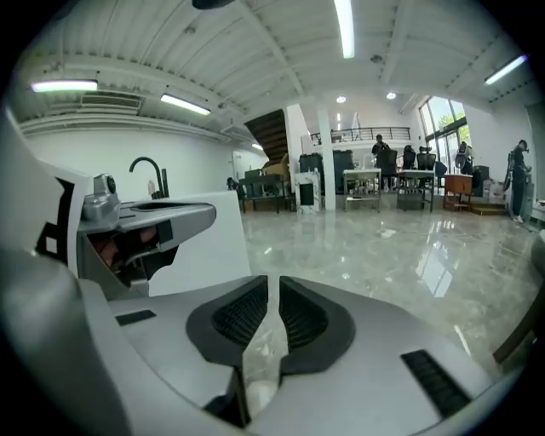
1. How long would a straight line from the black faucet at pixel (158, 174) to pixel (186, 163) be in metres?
3.53 meters
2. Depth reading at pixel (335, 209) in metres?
2.60 meters
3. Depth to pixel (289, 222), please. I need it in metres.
2.08 meters
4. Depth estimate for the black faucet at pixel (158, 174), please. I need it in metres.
0.67 meters
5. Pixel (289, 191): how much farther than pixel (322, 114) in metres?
1.20 meters
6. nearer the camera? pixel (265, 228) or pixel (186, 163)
pixel (265, 228)
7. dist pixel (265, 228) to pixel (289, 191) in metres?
1.92 meters
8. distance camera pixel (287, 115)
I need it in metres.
2.90 meters
